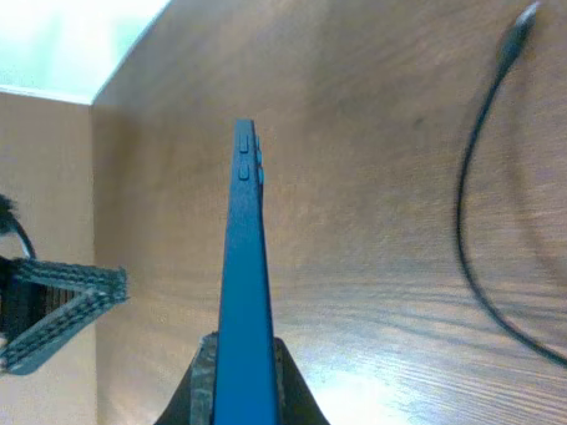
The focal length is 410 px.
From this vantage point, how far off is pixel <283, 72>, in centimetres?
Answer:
36.4 centimetres.
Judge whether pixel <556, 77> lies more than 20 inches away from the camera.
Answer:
No.
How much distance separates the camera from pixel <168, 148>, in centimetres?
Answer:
56.2 centimetres.
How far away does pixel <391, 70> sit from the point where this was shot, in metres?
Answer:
0.273 metres.
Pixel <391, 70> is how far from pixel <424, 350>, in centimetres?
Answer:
18.0 centimetres.
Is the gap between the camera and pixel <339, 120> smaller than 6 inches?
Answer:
No.
